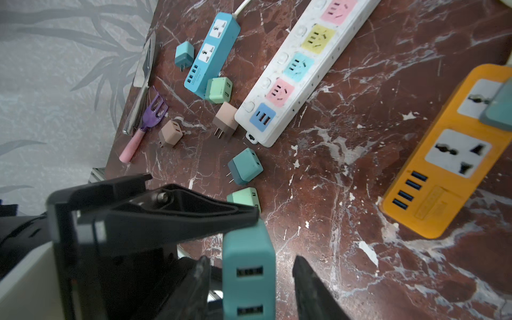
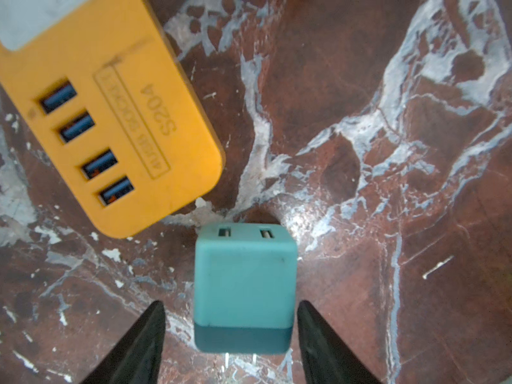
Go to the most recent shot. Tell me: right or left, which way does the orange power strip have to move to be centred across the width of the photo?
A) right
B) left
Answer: A
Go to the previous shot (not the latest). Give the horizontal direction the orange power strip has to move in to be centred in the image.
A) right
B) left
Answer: B
